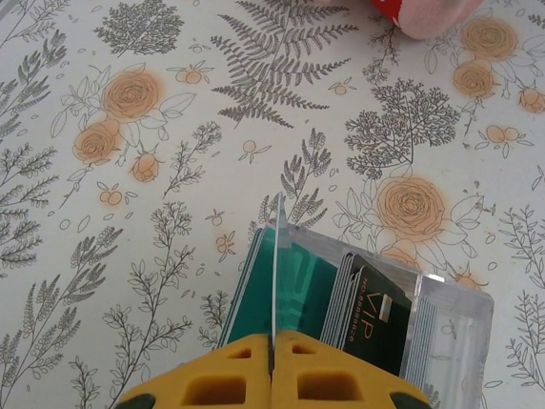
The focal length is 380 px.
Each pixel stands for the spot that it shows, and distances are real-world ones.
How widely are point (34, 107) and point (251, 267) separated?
0.208 meters

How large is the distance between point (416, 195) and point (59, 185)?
0.218 meters

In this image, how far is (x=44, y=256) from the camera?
0.211 meters

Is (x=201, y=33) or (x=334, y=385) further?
(x=201, y=33)

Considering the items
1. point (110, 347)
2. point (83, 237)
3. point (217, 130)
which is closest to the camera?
point (110, 347)

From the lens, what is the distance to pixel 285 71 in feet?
0.850

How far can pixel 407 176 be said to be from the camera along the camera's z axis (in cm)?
23.0

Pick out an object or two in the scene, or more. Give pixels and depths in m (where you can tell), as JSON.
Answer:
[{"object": "bench", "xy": [79, 223], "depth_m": 0.219}, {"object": "clear box", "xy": [454, 317]}]

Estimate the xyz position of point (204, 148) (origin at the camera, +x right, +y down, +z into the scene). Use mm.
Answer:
(-43, -35, 237)

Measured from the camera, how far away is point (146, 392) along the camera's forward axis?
63mm

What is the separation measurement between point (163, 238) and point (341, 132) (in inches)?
5.06

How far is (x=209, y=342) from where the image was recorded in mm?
195

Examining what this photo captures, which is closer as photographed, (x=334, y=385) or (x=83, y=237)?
(x=334, y=385)

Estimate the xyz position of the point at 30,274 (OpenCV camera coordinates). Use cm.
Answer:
(-13.8, 3.9, 20.7)

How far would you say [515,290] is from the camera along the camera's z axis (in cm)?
20.5

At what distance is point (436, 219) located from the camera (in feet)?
0.721

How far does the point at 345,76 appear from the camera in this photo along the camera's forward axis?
257mm

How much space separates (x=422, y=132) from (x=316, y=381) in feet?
0.680
